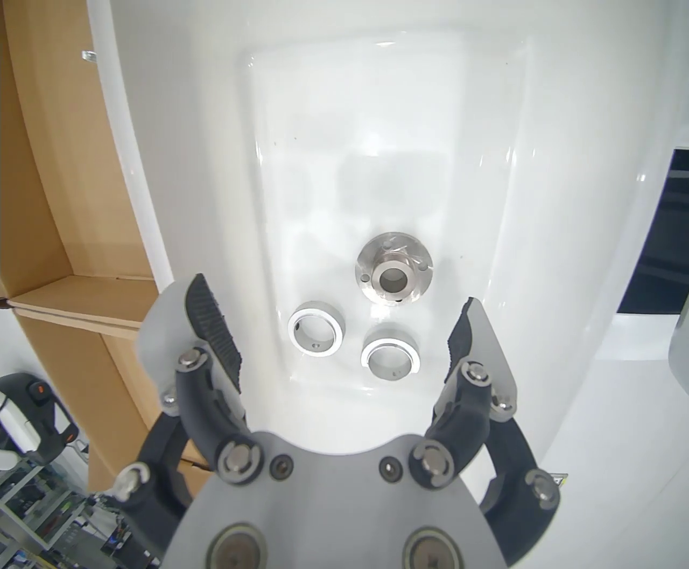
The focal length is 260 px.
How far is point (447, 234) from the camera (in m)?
0.18
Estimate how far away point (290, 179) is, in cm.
18.6
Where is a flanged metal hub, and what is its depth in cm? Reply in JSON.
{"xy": [394, 274], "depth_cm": 17.9}
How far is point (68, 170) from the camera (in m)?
0.22
